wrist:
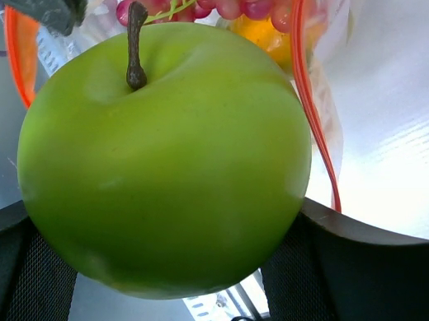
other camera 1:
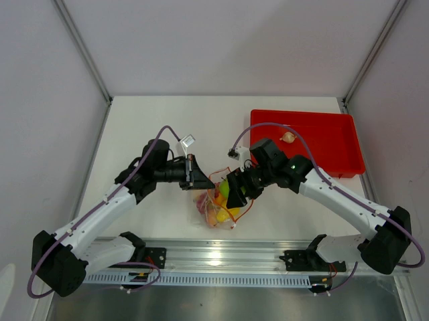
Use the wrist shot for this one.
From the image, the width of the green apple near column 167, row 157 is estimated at 8.2 cm.
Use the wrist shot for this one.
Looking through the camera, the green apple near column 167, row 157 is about 7.2 cm away.
